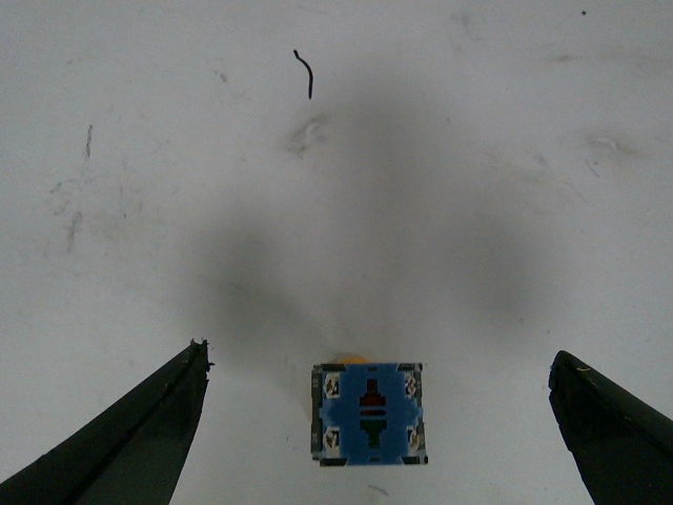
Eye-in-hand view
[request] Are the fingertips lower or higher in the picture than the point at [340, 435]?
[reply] Higher.
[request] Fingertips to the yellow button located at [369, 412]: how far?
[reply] Around 3.5 cm.
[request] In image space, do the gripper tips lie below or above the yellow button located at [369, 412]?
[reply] Above.
